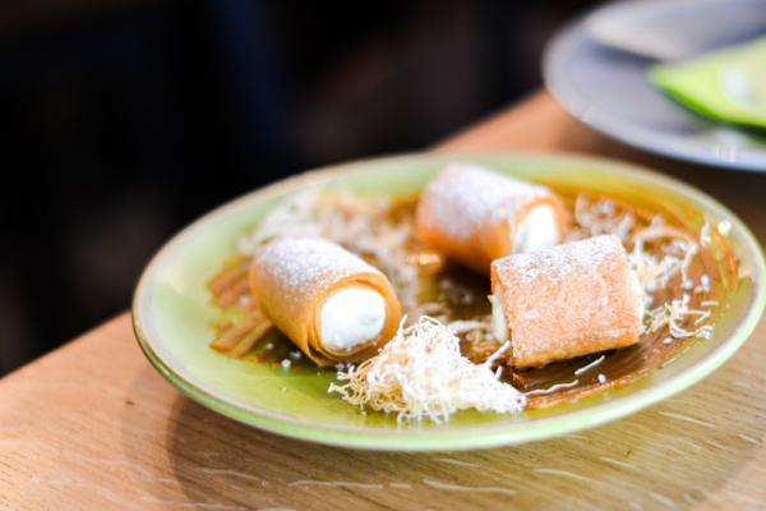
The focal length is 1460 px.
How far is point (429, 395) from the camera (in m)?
0.388
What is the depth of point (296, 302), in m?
0.434
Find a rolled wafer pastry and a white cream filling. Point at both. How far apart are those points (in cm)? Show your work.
Rolled wafer pastry: pixel (487, 215), depth ≈ 46.9 cm
White cream filling: pixel (351, 318), depth ≈ 43.8 cm
Offset across the image ≈ 5.3 cm
Depth offset = 46.9 - 43.8 = 3.1 cm
Total distance = sqrt(offset across the image^2 + depth offset^2) = sqrt(5.3^2 + 3.1^2) = 6.1 cm
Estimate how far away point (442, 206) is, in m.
0.487
